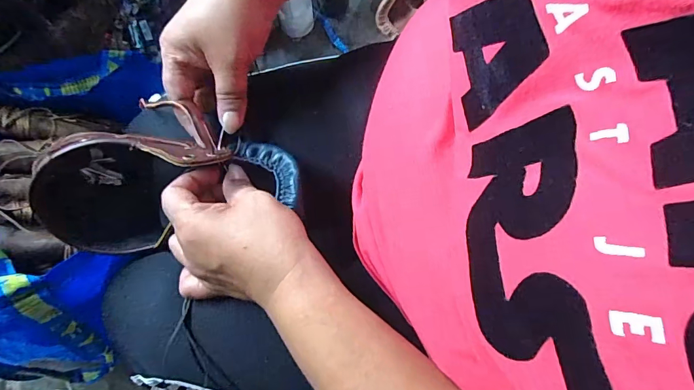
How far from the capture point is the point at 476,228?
0.574ft

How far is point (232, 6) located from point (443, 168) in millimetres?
182

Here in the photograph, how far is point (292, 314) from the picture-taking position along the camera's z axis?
234 mm

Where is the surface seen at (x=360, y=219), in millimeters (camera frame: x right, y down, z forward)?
(10, 18, 302)

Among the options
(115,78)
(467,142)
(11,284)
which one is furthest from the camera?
(115,78)

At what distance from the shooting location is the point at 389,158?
258 millimetres

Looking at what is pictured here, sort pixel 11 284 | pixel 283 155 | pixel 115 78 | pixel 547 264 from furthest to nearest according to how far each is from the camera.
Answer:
1. pixel 115 78
2. pixel 11 284
3. pixel 283 155
4. pixel 547 264

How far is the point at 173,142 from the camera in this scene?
305 millimetres

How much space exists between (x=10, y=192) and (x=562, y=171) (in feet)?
2.23

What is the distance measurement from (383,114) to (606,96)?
0.15 m

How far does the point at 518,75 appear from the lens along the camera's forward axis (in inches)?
6.52

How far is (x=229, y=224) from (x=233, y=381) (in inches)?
5.31

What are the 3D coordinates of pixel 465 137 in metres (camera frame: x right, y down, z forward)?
(0.058, -0.028, 0.196)

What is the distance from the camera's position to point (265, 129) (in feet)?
1.12

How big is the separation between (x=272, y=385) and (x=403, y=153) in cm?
20.7

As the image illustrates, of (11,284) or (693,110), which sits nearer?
(693,110)

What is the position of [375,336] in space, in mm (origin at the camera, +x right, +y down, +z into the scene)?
(16, 81, 231)

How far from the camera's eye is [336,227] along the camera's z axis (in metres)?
0.32

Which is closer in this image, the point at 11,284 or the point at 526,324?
the point at 526,324

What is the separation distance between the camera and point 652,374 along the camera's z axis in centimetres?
11.4

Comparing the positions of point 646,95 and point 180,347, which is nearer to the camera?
point 646,95

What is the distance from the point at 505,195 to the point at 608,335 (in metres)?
0.06

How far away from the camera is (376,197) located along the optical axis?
277 millimetres
